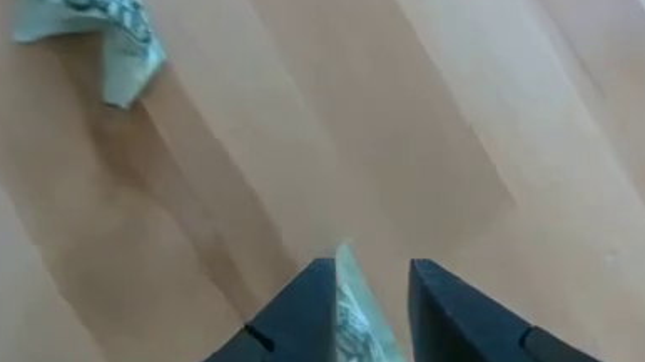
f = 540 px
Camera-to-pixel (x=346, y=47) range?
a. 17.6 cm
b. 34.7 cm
a
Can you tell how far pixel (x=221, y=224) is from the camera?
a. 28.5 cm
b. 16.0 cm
b
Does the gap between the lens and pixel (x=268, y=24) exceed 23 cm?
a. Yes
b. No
b
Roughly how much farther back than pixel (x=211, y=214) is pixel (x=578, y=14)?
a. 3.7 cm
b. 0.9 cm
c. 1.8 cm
a
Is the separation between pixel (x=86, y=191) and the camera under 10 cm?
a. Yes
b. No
b
